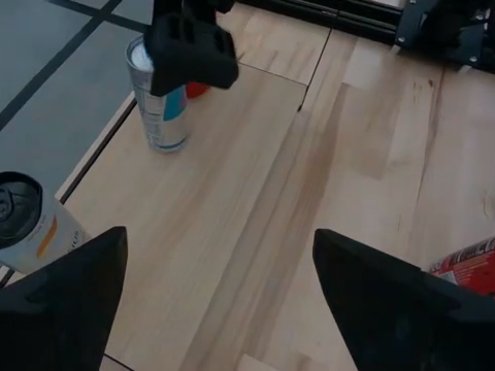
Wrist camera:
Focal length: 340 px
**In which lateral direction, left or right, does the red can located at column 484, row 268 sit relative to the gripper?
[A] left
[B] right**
[B] right

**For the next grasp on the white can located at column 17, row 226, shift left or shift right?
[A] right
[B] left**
[B] left

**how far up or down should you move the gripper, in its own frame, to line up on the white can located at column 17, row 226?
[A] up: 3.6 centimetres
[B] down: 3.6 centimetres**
[B] down: 3.6 centimetres

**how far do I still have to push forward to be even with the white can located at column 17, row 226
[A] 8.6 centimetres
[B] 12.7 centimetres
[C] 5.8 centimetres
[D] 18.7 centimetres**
[A] 8.6 centimetres

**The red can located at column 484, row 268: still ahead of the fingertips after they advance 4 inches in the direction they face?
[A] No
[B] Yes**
[B] Yes

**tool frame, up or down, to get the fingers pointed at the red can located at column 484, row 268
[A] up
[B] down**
[B] down

